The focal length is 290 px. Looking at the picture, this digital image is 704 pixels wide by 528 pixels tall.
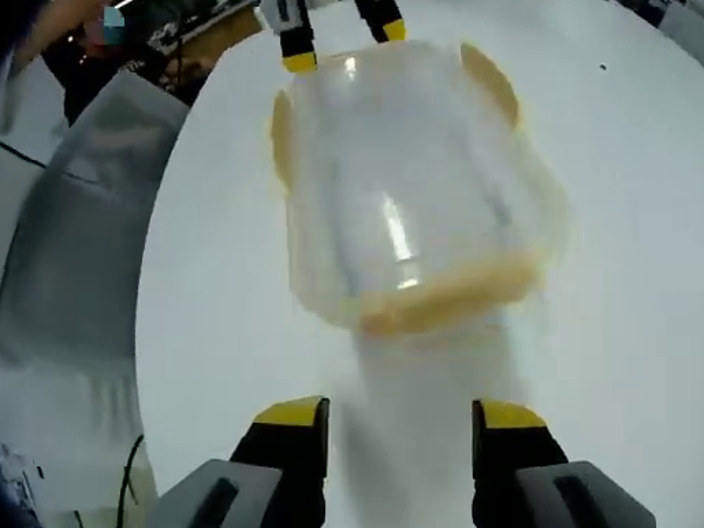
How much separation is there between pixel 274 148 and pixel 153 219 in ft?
0.57

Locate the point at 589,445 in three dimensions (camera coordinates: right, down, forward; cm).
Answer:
(12.4, 9.9, 9.3)

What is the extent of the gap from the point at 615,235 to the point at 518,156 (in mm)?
91

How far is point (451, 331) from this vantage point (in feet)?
0.48

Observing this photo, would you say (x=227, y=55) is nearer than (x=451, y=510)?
No

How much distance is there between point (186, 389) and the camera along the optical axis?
181 millimetres

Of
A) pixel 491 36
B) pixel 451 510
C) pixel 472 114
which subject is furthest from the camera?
pixel 491 36

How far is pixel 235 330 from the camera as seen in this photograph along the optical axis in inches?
7.32

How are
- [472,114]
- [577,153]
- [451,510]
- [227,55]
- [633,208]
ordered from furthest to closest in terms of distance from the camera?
[227,55]
[472,114]
[577,153]
[633,208]
[451,510]

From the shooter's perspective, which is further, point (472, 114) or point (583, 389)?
point (472, 114)

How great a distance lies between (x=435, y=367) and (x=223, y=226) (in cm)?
19.8

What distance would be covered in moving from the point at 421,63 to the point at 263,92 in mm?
201

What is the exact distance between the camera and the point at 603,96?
0.18 meters

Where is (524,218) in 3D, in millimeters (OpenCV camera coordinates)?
(106, -30, 156)

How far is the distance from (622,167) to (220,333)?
0.33 metres

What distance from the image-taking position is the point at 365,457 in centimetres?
13.1

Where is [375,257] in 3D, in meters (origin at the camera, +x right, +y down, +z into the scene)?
(0.014, -0.004, 0.175)

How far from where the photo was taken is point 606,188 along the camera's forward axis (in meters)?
0.14

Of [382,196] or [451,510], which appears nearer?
[451,510]

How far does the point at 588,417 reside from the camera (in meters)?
0.10

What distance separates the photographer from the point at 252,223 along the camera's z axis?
0.721 ft

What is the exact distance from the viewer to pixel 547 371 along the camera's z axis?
0.391 ft

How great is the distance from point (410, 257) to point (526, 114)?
168 mm
